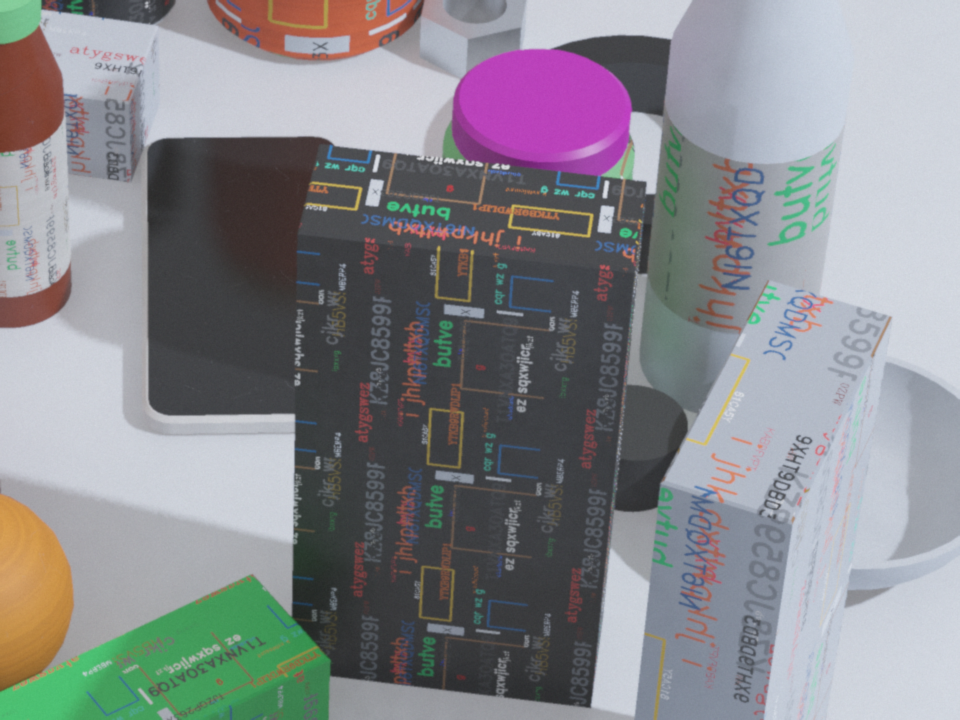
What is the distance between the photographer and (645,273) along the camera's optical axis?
131.2 centimetres

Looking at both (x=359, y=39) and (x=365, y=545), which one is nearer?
(x=365, y=545)

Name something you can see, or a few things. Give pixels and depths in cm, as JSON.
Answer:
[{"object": "nut", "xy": [470, 31], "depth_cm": 137.9}]

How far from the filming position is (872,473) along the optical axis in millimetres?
1236

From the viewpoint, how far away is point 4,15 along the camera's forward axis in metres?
1.191

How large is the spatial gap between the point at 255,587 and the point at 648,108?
32.1 centimetres

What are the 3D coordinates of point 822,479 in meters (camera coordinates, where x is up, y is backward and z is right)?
(-0.032, -0.977, 0.092)

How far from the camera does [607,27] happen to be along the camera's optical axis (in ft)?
4.653

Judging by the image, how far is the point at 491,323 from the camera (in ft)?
3.446

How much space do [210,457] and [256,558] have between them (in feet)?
0.164

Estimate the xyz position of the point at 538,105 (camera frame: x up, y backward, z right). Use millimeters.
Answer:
(82, -1172, 19)

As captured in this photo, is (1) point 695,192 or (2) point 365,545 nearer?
(2) point 365,545

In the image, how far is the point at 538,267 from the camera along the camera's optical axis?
1034 millimetres

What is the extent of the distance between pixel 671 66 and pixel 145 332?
8.43 inches

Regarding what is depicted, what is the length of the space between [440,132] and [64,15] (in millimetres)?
147

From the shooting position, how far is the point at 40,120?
48.01 inches

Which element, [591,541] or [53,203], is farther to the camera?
[53,203]

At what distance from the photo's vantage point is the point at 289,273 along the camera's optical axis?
4.237ft
